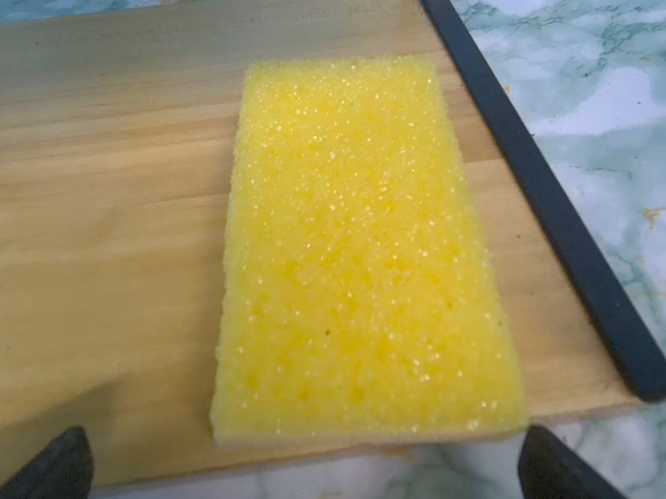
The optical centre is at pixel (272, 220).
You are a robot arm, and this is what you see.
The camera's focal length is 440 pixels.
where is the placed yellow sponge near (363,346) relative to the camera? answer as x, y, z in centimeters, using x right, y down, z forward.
1.4, 3.1, 9.9
